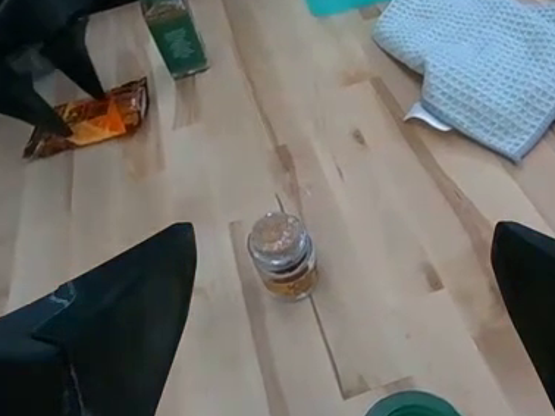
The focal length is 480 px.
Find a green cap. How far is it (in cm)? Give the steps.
Position in the image: (411, 412)
Endpoints: (367, 412), (457, 412)
Size in pixels = 457 - 367 = 90 px
Real size ~ 3.3 cm
Depth = focal length * real size / size in pixels = 480 * 3.3 / 90 = 17.6 cm
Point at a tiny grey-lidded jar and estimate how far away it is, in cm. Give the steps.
Position in the image: (281, 249)
Endpoints: (257, 270), (312, 242)
Size in pixels = sqrt((312 - 257)**2 + (270 - 242)**2) = 62 px
Real size ~ 3.9 cm
Depth = focal length * real size / size in pixels = 480 * 3.9 / 62 = 30.2 cm
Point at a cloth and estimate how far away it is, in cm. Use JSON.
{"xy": [497, 50], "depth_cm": 42.5}
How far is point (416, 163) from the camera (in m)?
0.392
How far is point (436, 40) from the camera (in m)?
0.450
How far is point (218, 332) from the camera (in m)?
0.324
